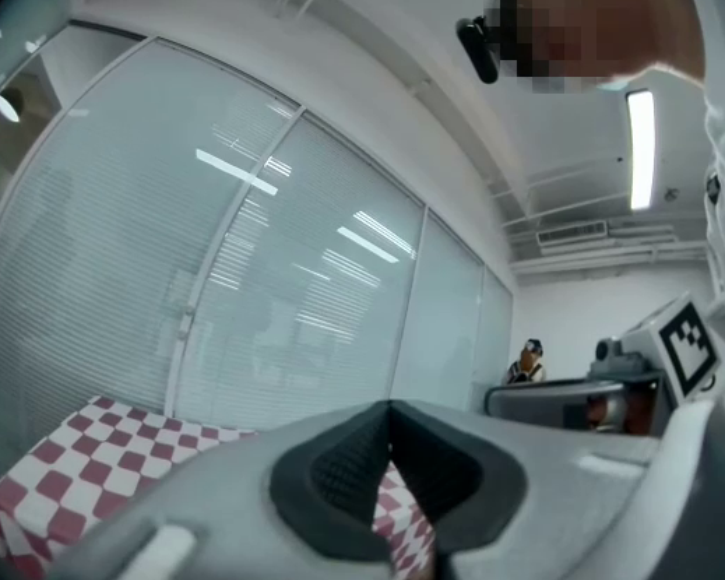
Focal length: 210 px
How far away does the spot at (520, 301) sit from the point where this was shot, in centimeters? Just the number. 265.9
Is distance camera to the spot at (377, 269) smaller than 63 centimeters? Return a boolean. false
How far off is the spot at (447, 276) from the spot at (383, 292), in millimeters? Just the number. 718
